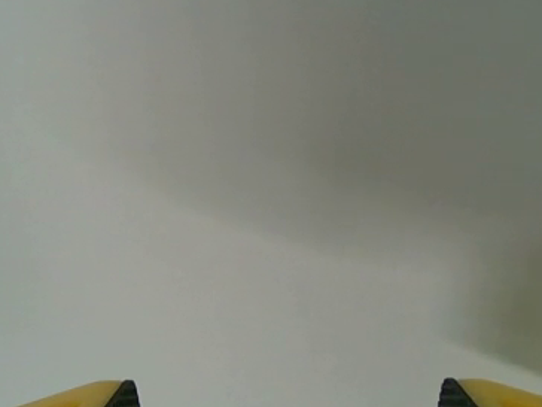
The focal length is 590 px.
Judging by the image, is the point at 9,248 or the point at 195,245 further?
the point at 9,248

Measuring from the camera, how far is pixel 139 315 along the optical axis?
0.14 m

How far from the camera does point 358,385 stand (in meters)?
0.12

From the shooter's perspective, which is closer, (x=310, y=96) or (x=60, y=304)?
(x=310, y=96)

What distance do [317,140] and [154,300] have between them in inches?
2.33

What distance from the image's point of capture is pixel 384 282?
10.7 centimetres

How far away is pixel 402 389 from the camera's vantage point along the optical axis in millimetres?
114

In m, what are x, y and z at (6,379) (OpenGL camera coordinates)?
(-0.080, -0.053, -0.179)

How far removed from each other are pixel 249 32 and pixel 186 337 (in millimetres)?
72

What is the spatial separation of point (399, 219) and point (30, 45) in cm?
8.6

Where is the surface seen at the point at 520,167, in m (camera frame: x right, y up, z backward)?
(0.038, 0.005, -0.089)

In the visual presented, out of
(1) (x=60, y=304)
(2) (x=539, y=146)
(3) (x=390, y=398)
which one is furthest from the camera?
(1) (x=60, y=304)

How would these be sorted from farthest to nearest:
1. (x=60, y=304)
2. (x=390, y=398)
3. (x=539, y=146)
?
1. (x=60, y=304)
2. (x=390, y=398)
3. (x=539, y=146)

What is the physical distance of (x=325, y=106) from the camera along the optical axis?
0.10m

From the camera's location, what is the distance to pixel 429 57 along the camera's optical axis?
0.292ft

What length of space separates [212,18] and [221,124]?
1.9 centimetres

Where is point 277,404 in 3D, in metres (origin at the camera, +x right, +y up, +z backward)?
(0.002, -0.045, -0.131)

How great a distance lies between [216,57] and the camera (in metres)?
0.11

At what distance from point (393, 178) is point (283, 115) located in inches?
0.88

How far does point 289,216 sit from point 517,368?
0.158ft

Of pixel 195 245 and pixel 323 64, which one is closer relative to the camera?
pixel 323 64

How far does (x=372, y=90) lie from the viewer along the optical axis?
0.311 feet

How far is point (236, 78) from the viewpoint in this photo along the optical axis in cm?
10.6
